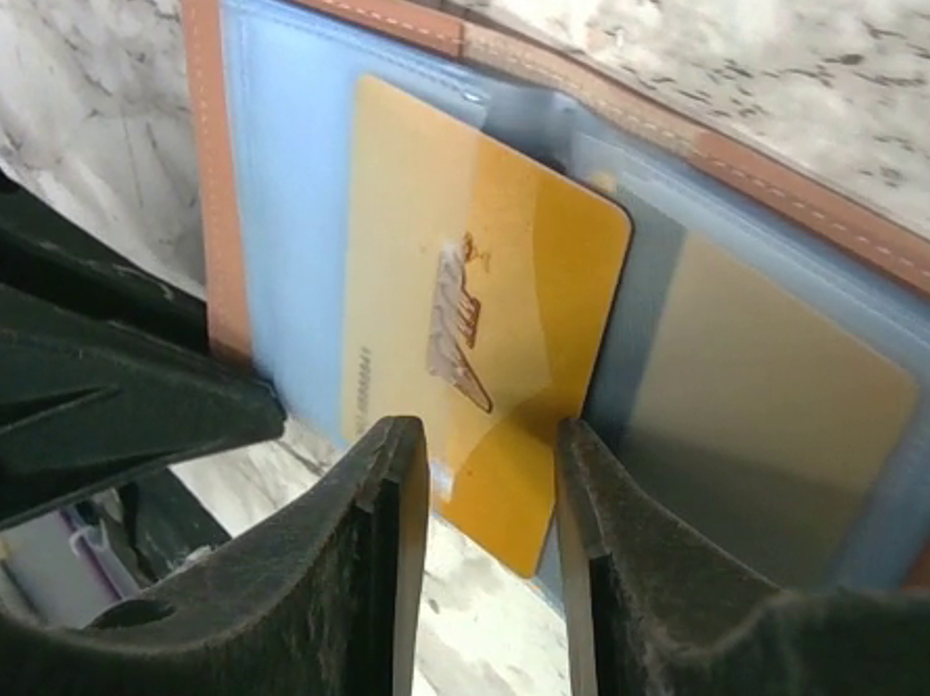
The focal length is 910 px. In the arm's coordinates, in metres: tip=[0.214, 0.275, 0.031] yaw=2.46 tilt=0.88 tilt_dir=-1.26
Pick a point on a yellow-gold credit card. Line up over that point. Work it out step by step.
Yellow-gold credit card: at (467, 297)
Where the gripper would land: (534, 414)
Gap right in the picture ~ -0.013 m
Gap up in the picture ~ 0.019 m
Picture right, in the arm's axes = (cos(yaw), sin(yaw)) = (cos(2.46), sin(2.46)) = (-0.777, 0.630)
Picture up, in the arm's axes = (-sin(yaw), cos(yaw)) = (-0.630, -0.777)
Move = gap right * picture right + gap up * picture up = -0.013 * (-0.777, 0.630) + 0.019 * (-0.630, -0.777) = (-0.002, -0.023) m
Goal = tip + move = (0.214, 0.275) + (-0.002, -0.023) = (0.212, 0.252) m
Length of the move = sqrt((-0.002)**2 + (-0.023)**2) = 0.023 m
Lined up before the move (within 0.02 m)? 0.023 >= 0.02, so no
